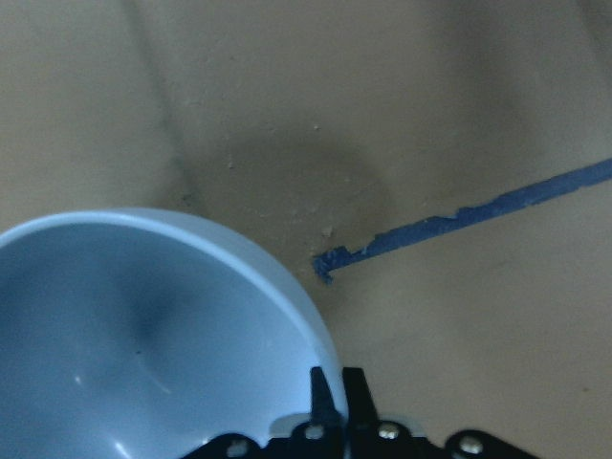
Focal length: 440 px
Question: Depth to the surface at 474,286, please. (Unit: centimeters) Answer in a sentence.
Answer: It's about 22.3 cm away.

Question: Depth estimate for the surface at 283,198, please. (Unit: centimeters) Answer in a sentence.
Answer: Its depth is about 21.8 cm.

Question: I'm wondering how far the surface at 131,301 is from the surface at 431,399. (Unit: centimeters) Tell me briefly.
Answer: Just about 15.7 cm.

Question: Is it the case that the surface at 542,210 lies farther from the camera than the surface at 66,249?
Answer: yes

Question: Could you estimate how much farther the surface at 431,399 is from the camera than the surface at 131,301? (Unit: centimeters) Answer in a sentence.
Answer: My estimate is 3.7 cm.

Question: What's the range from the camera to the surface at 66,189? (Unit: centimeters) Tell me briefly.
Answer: Close to 21.9 cm.

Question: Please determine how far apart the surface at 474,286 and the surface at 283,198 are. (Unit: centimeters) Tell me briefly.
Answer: approx 10.6 cm

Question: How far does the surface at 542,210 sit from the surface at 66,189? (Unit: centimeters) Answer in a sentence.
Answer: It comes to 23.5 cm.

